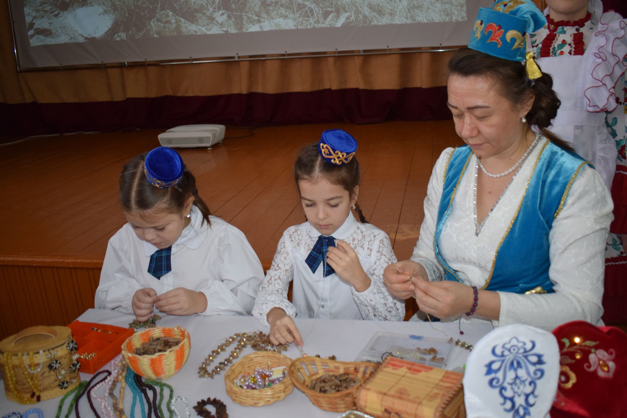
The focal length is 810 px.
Grasp planning: width of the blue kalfak cap at pixel (x=164, y=167)?
Approximately 10 centimeters.
i wonder if the orange plastic organizer tray is wider than 19 centimeters
no
From where this photo was taken, how far away is the wicker basket at pixel (x=329, y=367)?
Estimated at 167 centimeters.
